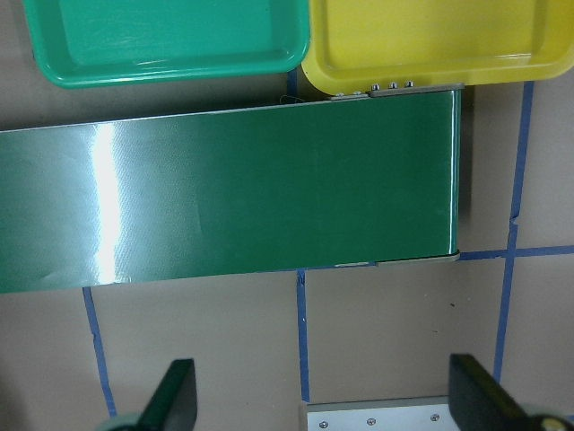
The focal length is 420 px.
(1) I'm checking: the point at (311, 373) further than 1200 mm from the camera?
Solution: no
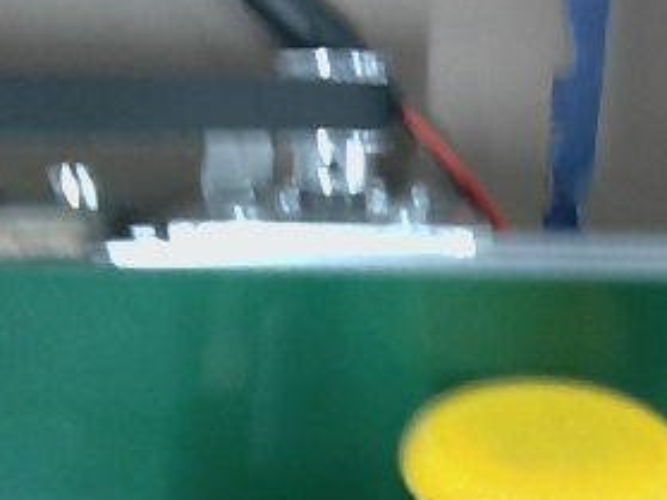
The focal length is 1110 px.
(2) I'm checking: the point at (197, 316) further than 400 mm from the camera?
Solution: no
